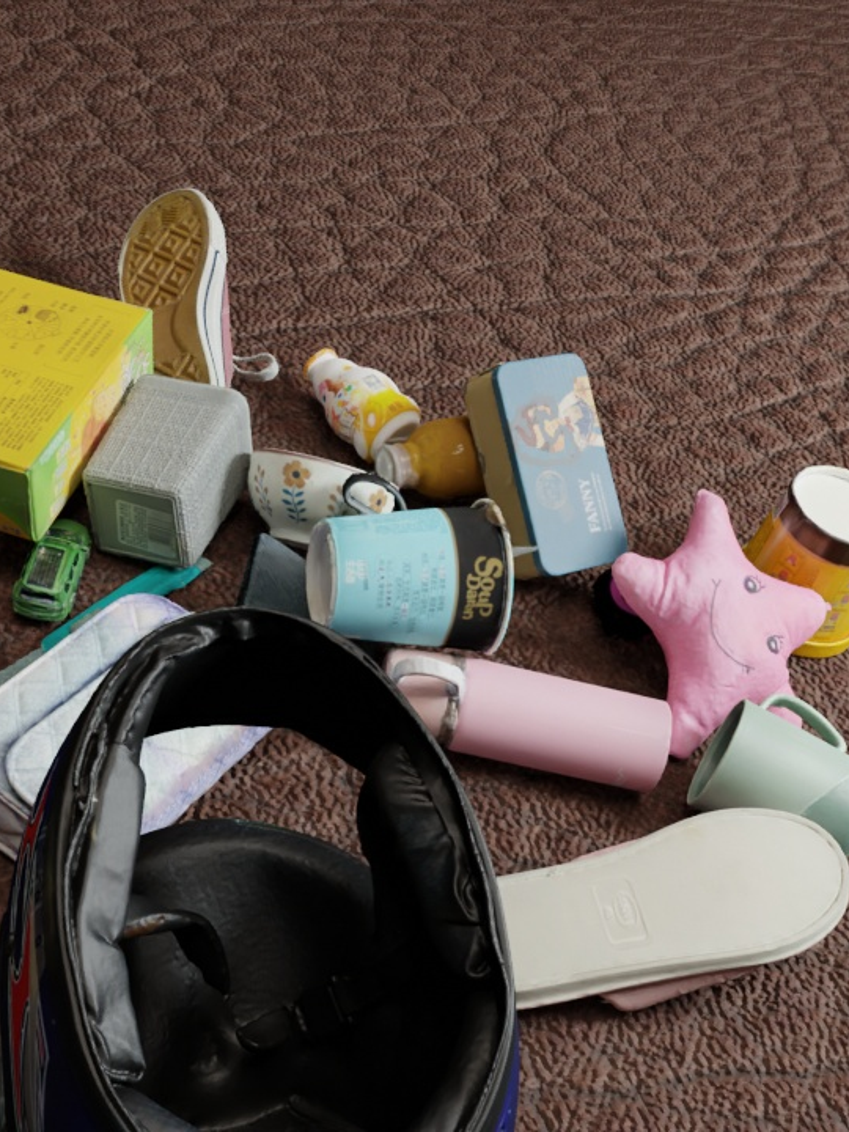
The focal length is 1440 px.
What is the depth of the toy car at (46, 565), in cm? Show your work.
Opposite edges: (67, 519), (36, 621)
True span across the view ~ 7.5 cm
Span in the image = sqrt((67 - 36)**2 + (621 - 519)**2) = 107 px
Depth = focal length * true span / span in the image = 1440 * 7.5 / 107 = 100.9 cm
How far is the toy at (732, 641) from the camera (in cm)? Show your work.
Opposite edges: (670, 738), (829, 608)
True span across the view ~ 15.2 cm
Span in the image = sqrt((829 - 670)**2 + (738 - 608)**2) = 205 px
Depth = focal length * true span / span in the image = 1440 * 15.2 / 205 = 106.8 cm
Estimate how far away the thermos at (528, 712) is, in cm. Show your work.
Opposite edges: (385, 671), (672, 732)
True span across the view ~ 19.9 cm
Span in the image = sqrt((672 - 385)**2 + (732 - 671)**2) = 293 px
Depth = focal length * true span / span in the image = 1440 * 19.9 / 293 = 97.8 cm
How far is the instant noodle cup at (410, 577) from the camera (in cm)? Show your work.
Opposite edges: (306, 576), (514, 576)
True span across the view ~ 14.2 cm
Span in the image = 514 - 306 = 208 px
Depth = focal length * true span / span in the image = 1440 * 14.2 / 208 = 98.3 cm
